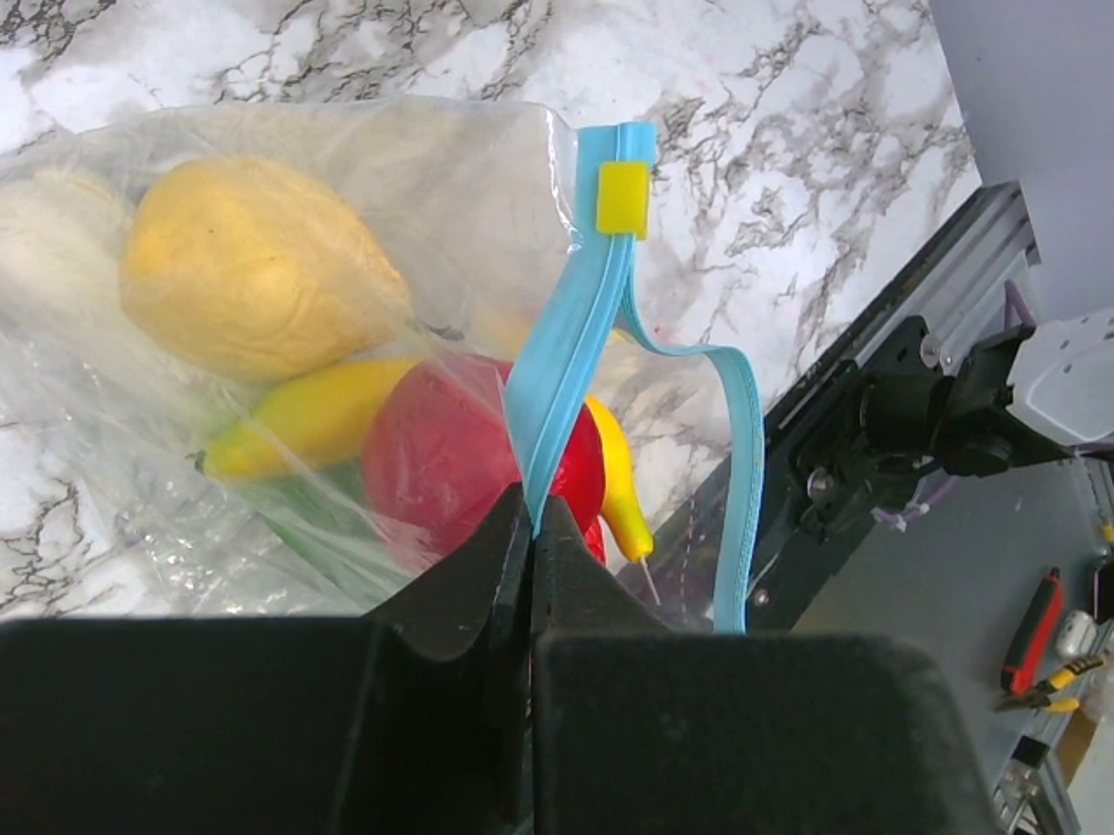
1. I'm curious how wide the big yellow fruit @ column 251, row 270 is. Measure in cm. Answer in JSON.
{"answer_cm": 9.1}
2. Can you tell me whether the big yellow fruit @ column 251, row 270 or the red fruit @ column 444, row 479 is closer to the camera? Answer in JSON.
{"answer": "red fruit"}
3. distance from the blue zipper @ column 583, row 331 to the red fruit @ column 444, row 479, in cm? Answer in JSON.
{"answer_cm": 7.0}
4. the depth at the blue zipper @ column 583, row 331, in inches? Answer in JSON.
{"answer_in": 5.1}
